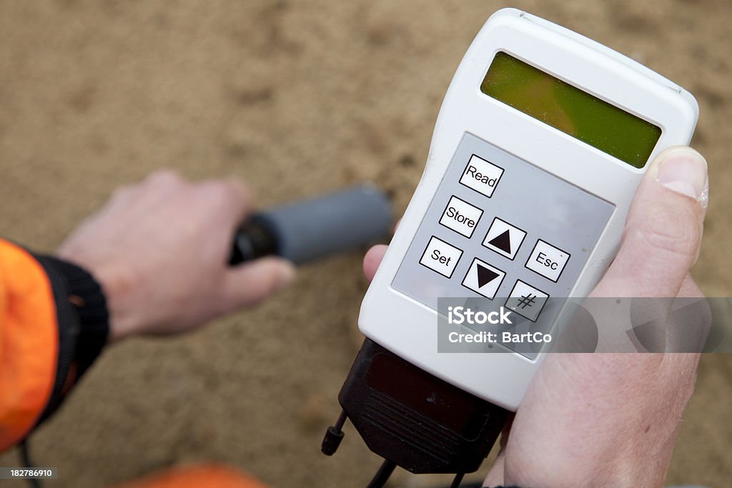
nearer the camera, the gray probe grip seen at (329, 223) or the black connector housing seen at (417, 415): the black connector housing
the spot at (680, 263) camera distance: 37.8 cm
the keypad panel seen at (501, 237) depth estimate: 39.7 cm
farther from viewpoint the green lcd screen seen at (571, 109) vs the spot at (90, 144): the spot at (90, 144)
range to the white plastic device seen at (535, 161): 38.8 cm
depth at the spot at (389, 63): 70.8 cm
